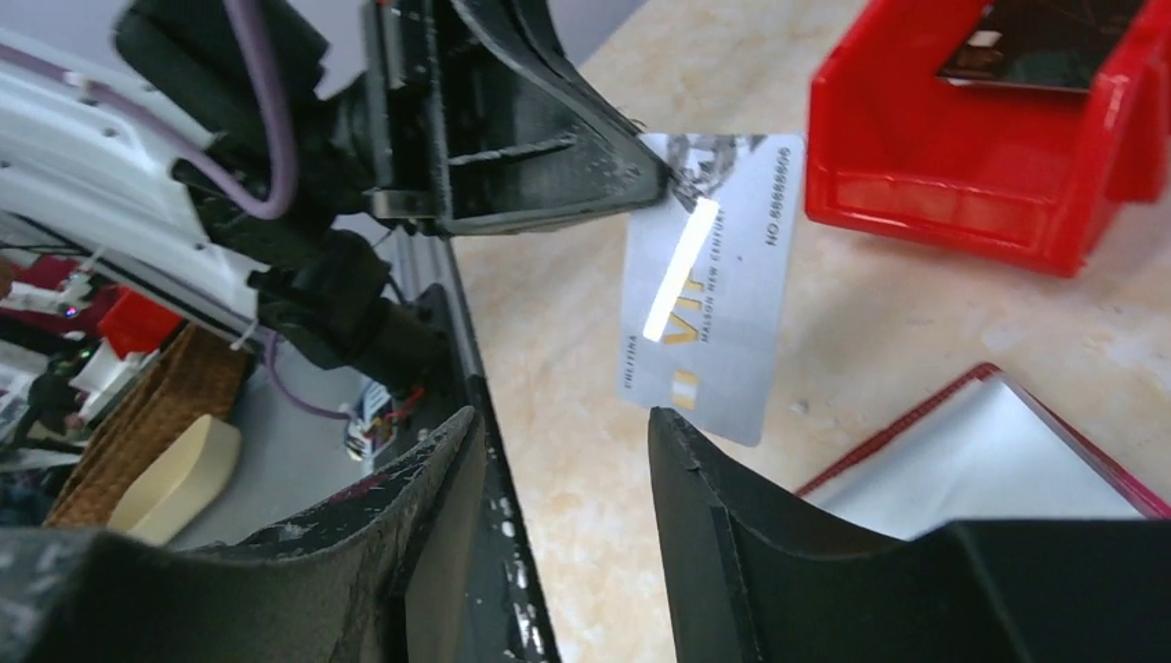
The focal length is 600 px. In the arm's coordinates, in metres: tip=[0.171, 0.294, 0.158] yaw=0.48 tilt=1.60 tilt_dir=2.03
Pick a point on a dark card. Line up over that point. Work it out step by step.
Dark card: pixel (1043, 42)
Spot straight below the gripper: (794, 590)
Offset right in the picture ≈ 0.180 m
Offset up in the picture ≈ 0.195 m
Picture right, in the arm's axes = (cos(yaw), sin(yaw)) = (cos(0.48), sin(0.48)) = (0.887, 0.462)
Picture up, in the arm's axes = (-sin(yaw), cos(yaw)) = (-0.462, 0.887)
Move = offset right × picture right + offset up × picture up = 0.180 × (0.887, 0.462) + 0.195 × (-0.462, 0.887) = (0.070, 0.256) m
Target = tip + move = (0.171, 0.294) + (0.070, 0.256) = (0.241, 0.550) m
Length of the move = √(0.070² + 0.256²) = 0.265 m
Lined up before the move (within 0.02 m)? 0.265 ≥ 0.02, so no
